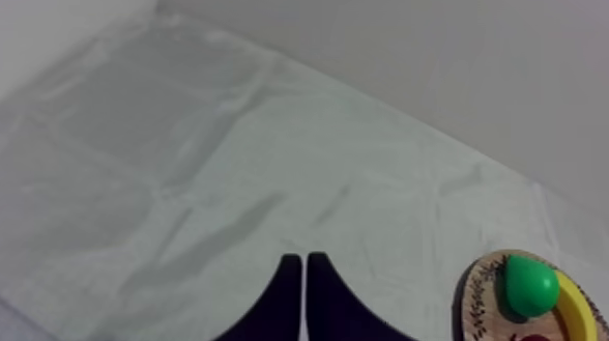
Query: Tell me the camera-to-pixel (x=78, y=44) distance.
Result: 19.5 inches.
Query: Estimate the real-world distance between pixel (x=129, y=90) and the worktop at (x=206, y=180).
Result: 7.2 inches.
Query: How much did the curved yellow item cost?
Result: I can't tell its price from the photo.
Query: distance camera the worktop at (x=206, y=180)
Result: 15.9 inches.
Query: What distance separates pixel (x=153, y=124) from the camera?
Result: 17.4 inches.
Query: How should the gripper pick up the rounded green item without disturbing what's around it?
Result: Come down from above and close gently around the green item, keeping clear of the things beside it.
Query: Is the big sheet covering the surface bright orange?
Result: No, the sheet is a pale, whitish colour.
